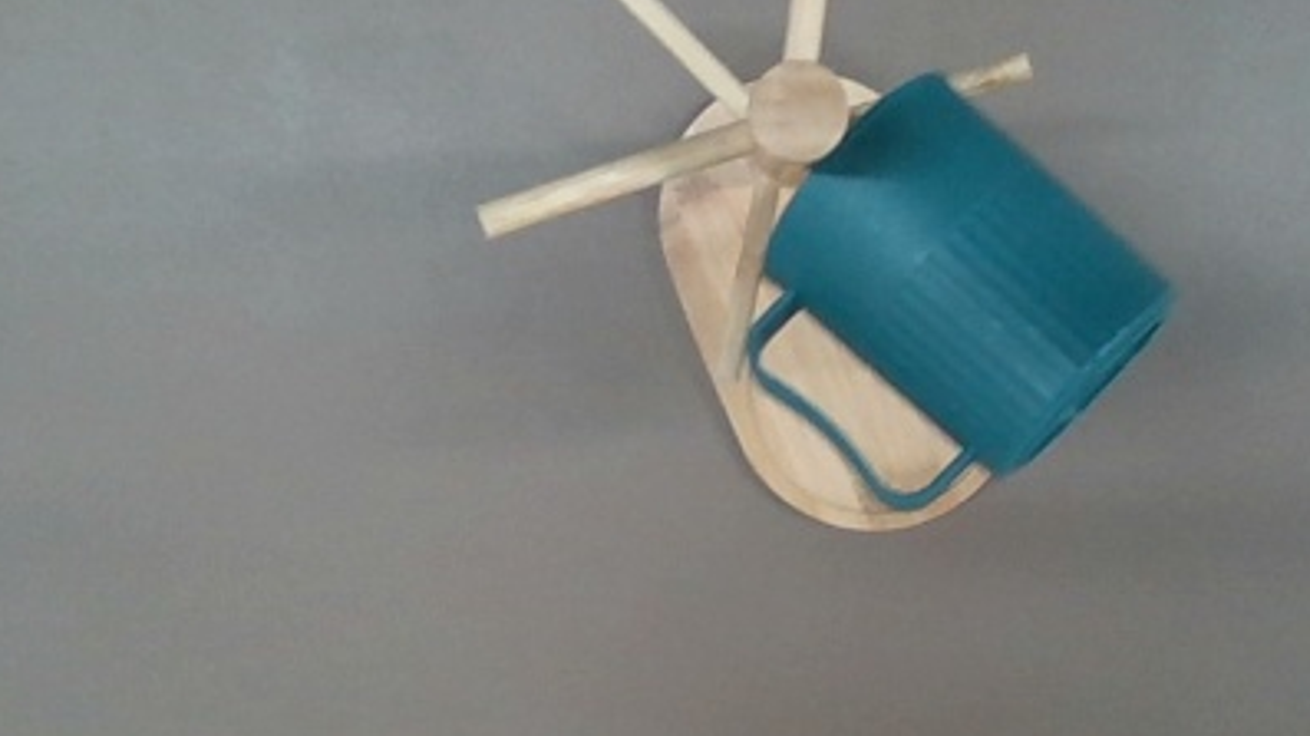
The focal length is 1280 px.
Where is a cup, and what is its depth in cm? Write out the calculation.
Position in the image: (932, 245)
Endpoints: (802, 186), (1063, 428)
Size in the image = √((1063 - 802)² + (428 - 186)²) = 356 px
Real size ≈ 9.8 cm
Distance = focal length · real size / size in the image = 1280 · 9.8 / 356 = 35.2 cm
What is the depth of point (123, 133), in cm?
58.9
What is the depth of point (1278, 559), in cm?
62.4
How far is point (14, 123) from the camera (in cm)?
58.8
